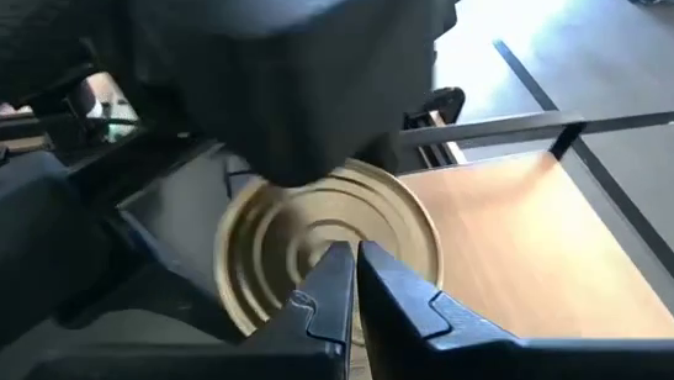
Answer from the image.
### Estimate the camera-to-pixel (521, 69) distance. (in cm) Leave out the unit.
197.2

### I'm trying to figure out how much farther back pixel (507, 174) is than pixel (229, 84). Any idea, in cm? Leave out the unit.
17.0

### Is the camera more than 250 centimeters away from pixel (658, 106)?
no

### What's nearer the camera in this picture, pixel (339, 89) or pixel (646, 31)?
pixel (339, 89)

